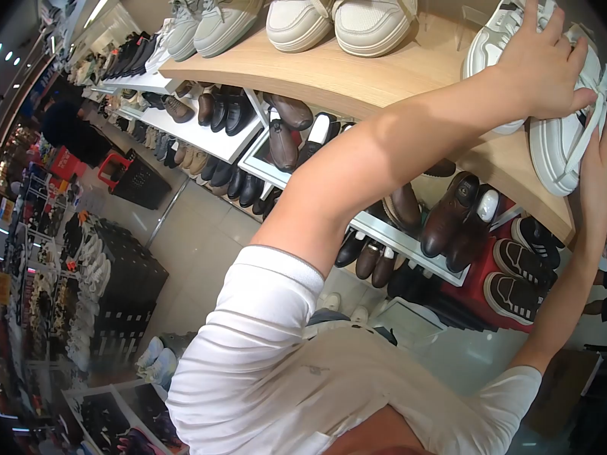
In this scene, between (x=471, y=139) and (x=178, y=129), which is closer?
(x=471, y=139)

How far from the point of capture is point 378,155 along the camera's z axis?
0.160 metres

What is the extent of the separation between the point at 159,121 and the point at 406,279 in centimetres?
153.3

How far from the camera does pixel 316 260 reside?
18.9cm

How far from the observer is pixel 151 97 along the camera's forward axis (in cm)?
97.6

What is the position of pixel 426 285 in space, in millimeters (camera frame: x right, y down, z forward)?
(596, 282, 994)

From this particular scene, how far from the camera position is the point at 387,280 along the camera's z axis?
107.7cm

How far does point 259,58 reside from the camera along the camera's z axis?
0.921 ft

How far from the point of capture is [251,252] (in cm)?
19.1

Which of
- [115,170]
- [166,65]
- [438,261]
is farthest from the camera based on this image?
[115,170]

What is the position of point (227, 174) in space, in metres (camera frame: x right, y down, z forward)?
(-0.401, -0.284, 1.176)

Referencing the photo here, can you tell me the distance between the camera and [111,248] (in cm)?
118.7

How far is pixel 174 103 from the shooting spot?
91.6 centimetres

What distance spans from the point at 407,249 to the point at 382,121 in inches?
21.09

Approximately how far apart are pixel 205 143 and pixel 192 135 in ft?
0.362

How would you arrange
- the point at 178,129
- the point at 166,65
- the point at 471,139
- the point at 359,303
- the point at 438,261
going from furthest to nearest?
the point at 359,303, the point at 178,129, the point at 438,261, the point at 166,65, the point at 471,139

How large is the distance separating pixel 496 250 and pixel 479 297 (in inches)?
5.58

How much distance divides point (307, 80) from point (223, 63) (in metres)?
0.174

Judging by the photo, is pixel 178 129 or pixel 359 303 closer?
pixel 178 129

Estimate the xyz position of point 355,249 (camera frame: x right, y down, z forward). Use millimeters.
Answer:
(260, 109, 1152)

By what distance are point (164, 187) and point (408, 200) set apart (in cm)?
182.6

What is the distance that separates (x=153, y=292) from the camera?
1.538 m

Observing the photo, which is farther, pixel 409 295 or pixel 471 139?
pixel 409 295
